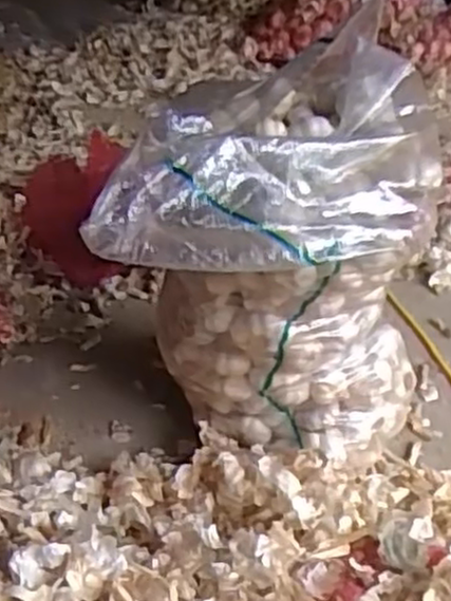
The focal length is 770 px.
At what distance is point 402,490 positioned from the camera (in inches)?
40.06

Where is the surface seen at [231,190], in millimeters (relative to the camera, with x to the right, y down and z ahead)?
(4, -94, 701)

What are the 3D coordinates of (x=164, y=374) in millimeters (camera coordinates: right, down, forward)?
(-91, 111, 1142)

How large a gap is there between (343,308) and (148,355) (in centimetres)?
41.9

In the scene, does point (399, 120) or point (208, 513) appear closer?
point (399, 120)

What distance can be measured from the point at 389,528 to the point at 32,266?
723mm

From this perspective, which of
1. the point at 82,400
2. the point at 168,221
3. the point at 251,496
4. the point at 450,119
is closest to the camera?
the point at 168,221

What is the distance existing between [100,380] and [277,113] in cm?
47.6

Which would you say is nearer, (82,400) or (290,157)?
(290,157)

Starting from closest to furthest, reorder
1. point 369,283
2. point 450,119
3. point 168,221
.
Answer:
1. point 168,221
2. point 369,283
3. point 450,119

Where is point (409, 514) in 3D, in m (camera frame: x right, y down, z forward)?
(0.223, 0.263, 0.952)

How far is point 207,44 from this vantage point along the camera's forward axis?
2.040m

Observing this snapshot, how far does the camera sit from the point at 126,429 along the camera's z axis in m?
1.050

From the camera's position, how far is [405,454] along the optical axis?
111.0 centimetres

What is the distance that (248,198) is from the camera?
69.6cm

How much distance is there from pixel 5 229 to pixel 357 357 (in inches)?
26.87

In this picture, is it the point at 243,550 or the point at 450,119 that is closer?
the point at 243,550

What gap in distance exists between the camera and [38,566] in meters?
0.732

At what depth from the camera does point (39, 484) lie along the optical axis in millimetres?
914

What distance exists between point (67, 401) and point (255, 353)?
366 millimetres

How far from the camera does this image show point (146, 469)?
3.094ft

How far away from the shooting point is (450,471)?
104.8cm

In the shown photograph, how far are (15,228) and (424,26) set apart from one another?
46.59 inches
